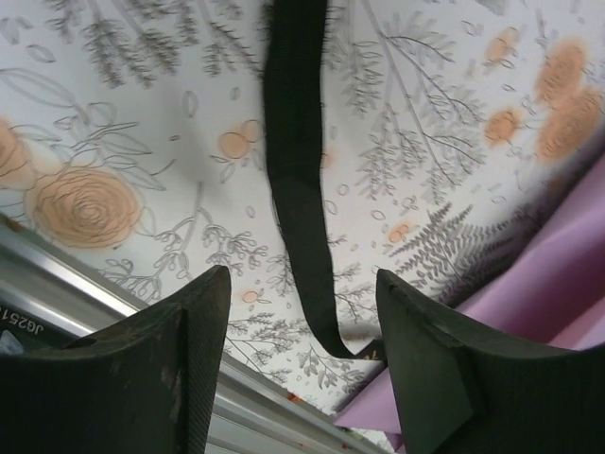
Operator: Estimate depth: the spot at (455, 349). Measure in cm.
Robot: Approx. 6.9 cm.
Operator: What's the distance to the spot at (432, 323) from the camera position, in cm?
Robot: Approx. 8.7 cm.
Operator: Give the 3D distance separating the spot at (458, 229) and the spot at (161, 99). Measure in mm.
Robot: Approx. 196 mm.
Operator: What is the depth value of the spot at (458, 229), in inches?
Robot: Approx. 9.6 in.
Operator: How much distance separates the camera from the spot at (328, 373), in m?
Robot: Approx. 0.293 m.
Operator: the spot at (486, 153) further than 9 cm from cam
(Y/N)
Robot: Y.
